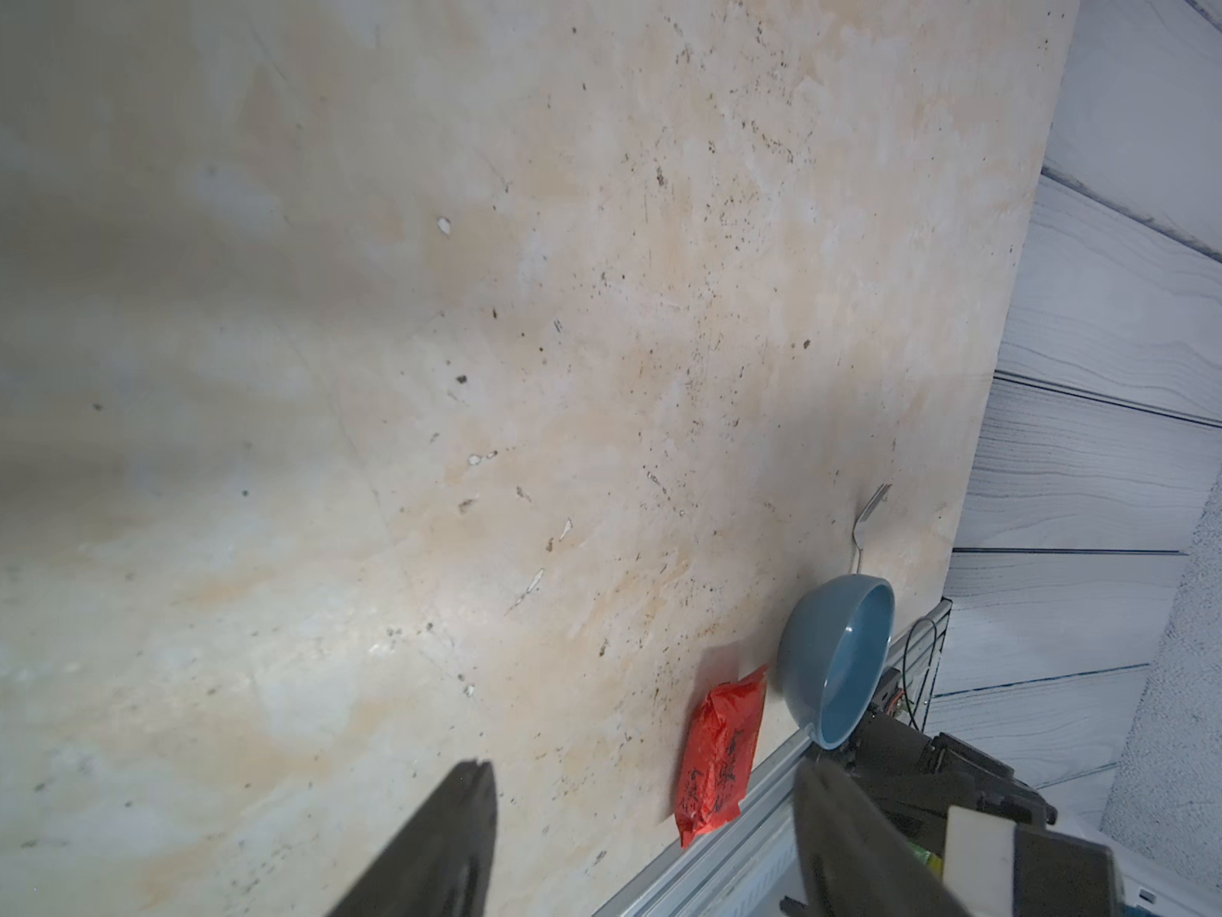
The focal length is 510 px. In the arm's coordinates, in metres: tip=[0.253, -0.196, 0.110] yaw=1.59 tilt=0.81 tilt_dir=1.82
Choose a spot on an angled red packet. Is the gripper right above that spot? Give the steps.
Angled red packet: pixel (717, 762)
Where the gripper would land: (408, 590)
Offset right in the picture ~ 0.139 m
Offset up in the picture ~ -0.142 m
Picture right, in the arm's axes = (cos(yaw), sin(yaw)) = (cos(1.59), sin(1.59)) = (-0.019, 1.000)
Picture up, in the arm's axes = (-sin(yaw), cos(yaw)) = (-1.000, -0.019)
Move = offset right * picture right + offset up * picture up = 0.139 * (-0.019, 1.000) + (-0.142) * (-1.000, -0.019) = (0.139, 0.142) m
Target = tip + move = (0.253, -0.196) + (0.139, 0.142) = (0.392, -0.054) m
Distance to move = sqrt(0.139**2 + 0.142**2) = 0.199 m
Lined up (within 0.02 m)? 0.199 >= 0.02, so no
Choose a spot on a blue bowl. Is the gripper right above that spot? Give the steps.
Blue bowl: pixel (839, 625)
Where the gripper would land: (408, 590)
Offset right in the picture ~ 0.243 m
Offset up in the picture ~ -0.102 m
Picture right, in the arm's axes = (cos(yaw), sin(yaw)) = (cos(1.59), sin(1.59)) = (-0.019, 1.000)
Picture up, in the arm's axes = (-sin(yaw), cos(yaw)) = (-1.000, -0.019)
Move = offset right * picture right + offset up * picture up = 0.243 * (-0.019, 1.000) + (-0.102) * (-1.000, -0.019) = (0.097, 0.245) m
Target = tip + move = (0.253, -0.196) + (0.097, 0.245) = (0.350, 0.049) m
Distance to move = sqrt(0.097**2 + 0.245**2) = 0.264 m
Lined up (within 0.02 m)? 0.264 >= 0.02, so no
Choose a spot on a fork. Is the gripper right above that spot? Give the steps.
Fork: pixel (880, 494)
Where the gripper would land: (408, 590)
Offset right in the picture ~ 0.362 m
Offset up in the picture ~ -0.054 m, after correcting for the viewing angle (in raw pixels, the point is above the landing spot)
Picture right, in the arm's axes = (cos(yaw), sin(yaw)) = (cos(1.59), sin(1.59)) = (-0.019, 1.000)
Picture up, in the arm's axes = (-sin(yaw), cos(yaw)) = (-1.000, -0.019)
Move = offset right * picture right + offset up * picture up = 0.362 * (-0.019, 1.000) + (-0.054) * (-1.000, -0.019) = (0.047, 0.363) m
Target = tip + move = (0.253, -0.196) + (0.047, 0.363) = (0.300, 0.167) m
Distance to move = sqrt(0.047**2 + 0.363**2) = 0.366 m
Lined up (within 0.02 m)? 0.366 >= 0.02, so no
